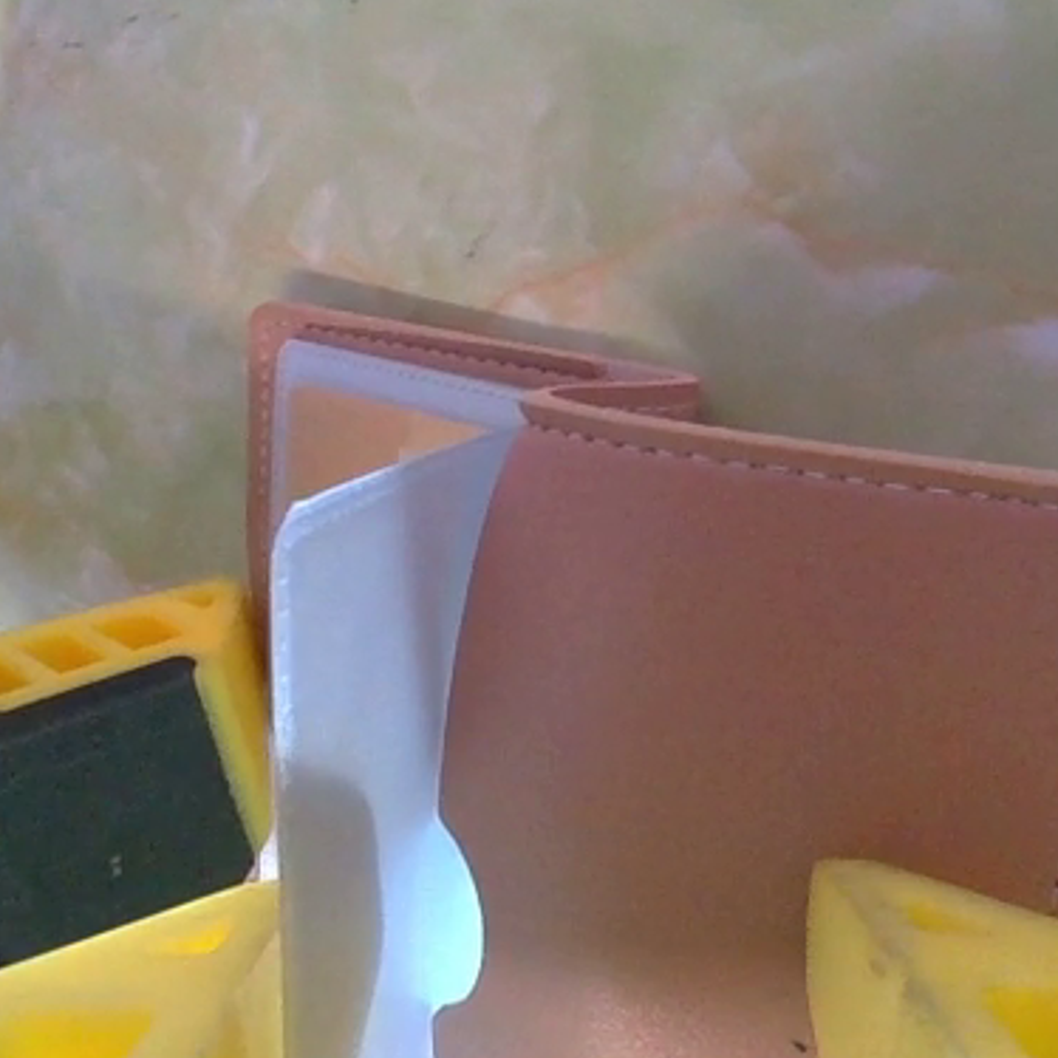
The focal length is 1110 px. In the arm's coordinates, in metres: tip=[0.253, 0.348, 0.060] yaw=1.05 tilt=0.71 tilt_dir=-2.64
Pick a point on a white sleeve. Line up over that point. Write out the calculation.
White sleeve: pixel (369, 773)
Where the gripper would land: (655, 860)
Error right in the picture ≈ -0.021 m
Error up in the picture ≈ 0.010 m
Picture right, in the arm's axes = (cos(yaw), sin(yaw)) = (cos(1.05), sin(1.05)) = (0.498, 0.867)
Picture up, in the arm's axes = (-sin(yaw), cos(yaw)) = (-0.867, 0.498)
Move = error right × picture right + error up × picture up = -0.021 × (0.498, 0.867) + 0.010 × (-0.867, 0.498) = (-0.019, -0.013) m
New position = tip + move = (0.253, 0.348) + (-0.019, -0.013) = (0.234, 0.335) m
Length of the move = √((-0.019)² + (-0.013)²) = 0.023 m
Lined up to begin with (within 0.02 m)? 0.023 ≥ 0.02, so no
